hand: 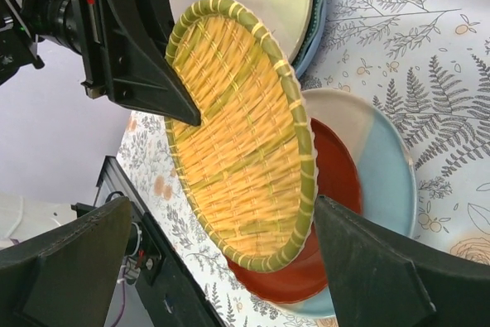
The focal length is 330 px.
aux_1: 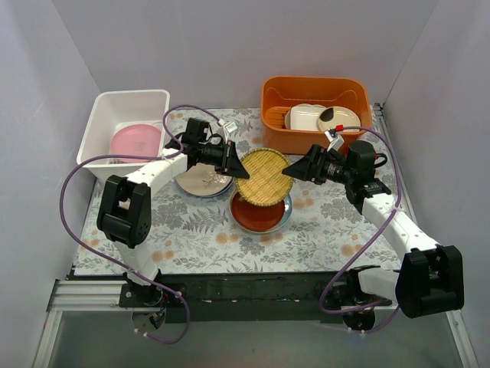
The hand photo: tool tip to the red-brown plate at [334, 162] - 6 inches
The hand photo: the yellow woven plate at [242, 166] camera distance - 9 inches
